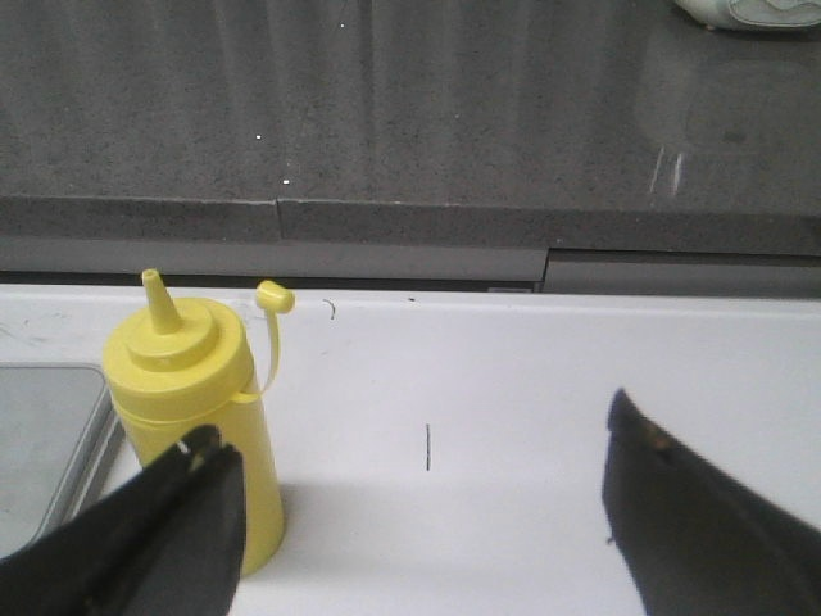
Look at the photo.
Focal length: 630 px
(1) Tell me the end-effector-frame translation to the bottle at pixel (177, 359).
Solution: 3.9 inches left, then 1.8 inches down, then 5.4 inches forward
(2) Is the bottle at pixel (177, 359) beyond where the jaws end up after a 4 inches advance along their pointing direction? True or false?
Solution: True
